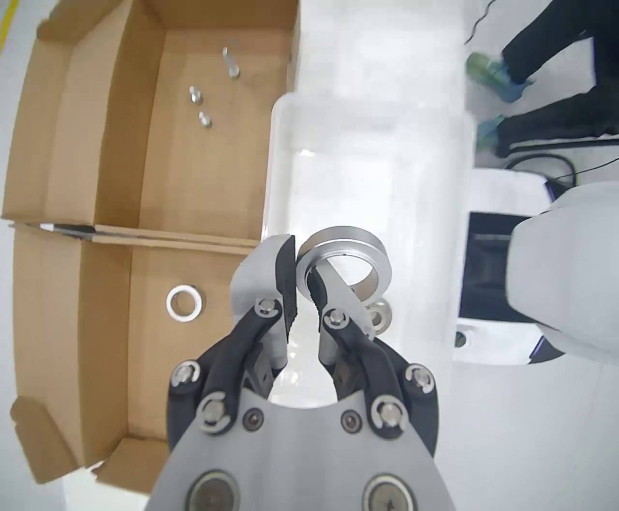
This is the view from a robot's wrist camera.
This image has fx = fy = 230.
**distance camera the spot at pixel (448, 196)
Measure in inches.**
Approx. 9.8 inches.

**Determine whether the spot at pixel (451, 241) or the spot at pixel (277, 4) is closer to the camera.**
The spot at pixel (451, 241).

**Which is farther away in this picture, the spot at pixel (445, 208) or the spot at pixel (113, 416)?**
The spot at pixel (113, 416).

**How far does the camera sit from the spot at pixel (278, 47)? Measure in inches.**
Approx. 12.3 inches.

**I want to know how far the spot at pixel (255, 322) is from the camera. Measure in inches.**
Approx. 3.2 inches.

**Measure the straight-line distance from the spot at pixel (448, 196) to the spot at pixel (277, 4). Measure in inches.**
Approx. 12.7 inches.

